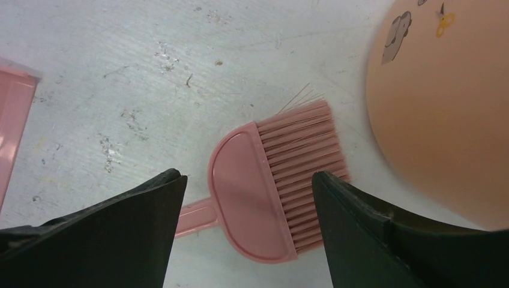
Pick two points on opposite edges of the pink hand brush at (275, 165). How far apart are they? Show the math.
Physical size ≈ 13.3 cm
Opposite edges: (241, 253), (299, 107)
Apparent size = √((299 − 241)² + (253 − 107)²) = 157 px
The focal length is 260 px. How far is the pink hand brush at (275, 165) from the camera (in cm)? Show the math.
Distance from the camera = focal length × physical size / apparent size = 260 × 13.3 / 157 = 22.0 cm
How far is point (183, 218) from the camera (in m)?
0.219
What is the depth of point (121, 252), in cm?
7.9
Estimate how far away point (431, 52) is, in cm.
12.8
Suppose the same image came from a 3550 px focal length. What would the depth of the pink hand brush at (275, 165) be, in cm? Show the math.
Distance from the camera = focal length × physical size / apparent size = 3550 × 13.3 / 157 = 300.7 cm
